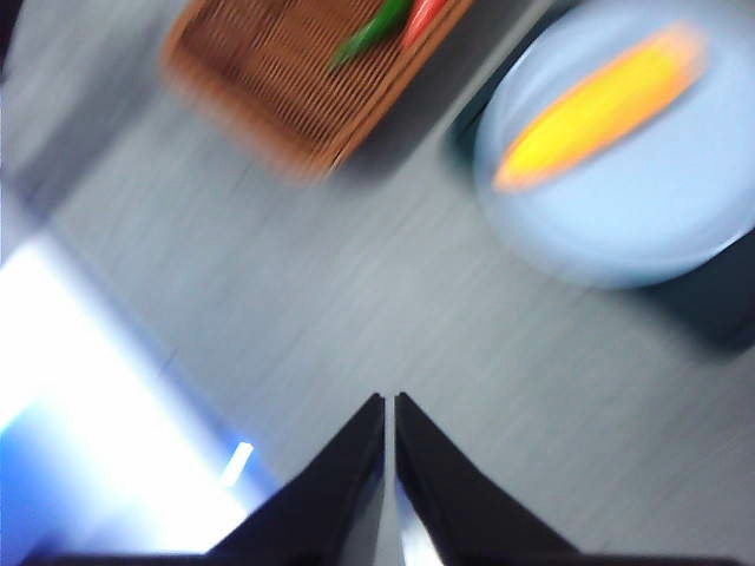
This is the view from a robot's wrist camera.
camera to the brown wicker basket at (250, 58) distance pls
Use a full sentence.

Measured from the camera, the brown wicker basket at (250, 58) is 46.7 centimetres away.

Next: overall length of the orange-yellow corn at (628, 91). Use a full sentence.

Along its longest axis, the orange-yellow corn at (628, 91) measures 18.4 centimetres.

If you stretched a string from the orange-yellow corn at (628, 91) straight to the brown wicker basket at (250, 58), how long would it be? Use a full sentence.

The straight-line distance between the orange-yellow corn at (628, 91) and the brown wicker basket at (250, 58) is 30.8 centimetres.

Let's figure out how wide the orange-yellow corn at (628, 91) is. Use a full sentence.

Side to side, the width of the orange-yellow corn at (628, 91) is about 4.8 centimetres.

